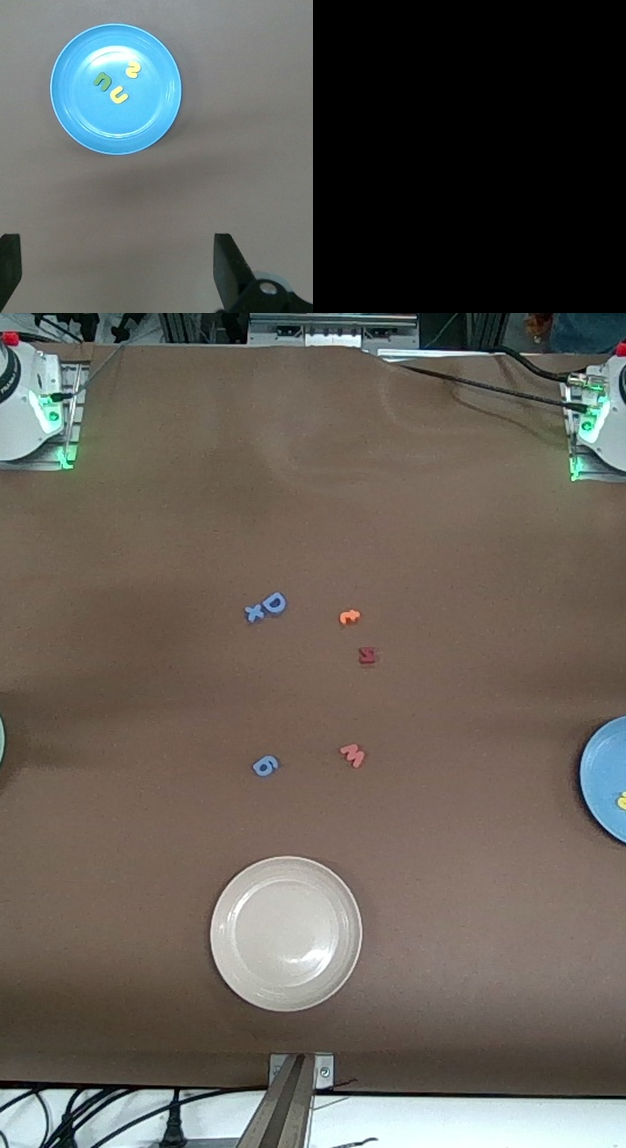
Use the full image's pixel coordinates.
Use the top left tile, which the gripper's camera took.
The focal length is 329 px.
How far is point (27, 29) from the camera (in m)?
0.503
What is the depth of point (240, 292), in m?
0.112
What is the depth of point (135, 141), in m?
0.513
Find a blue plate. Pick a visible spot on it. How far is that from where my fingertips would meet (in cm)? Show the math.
Where the fingertips would meet: at (118, 241), depth ≈ 16.4 cm
Blue plate: at (78, 123), depth ≈ 51.1 cm
Ahead = object depth − fingertip depth = 51.1 − 16.4 = 34.7 cm
Right of the fingertips ≈ -8.4 cm
Down from the fingertips ≈ -5.3 cm
Distance = √(ahead² + right² + down²) = √(34.7² + (-8.4)² + (-5.3)²) = 36.1 cm
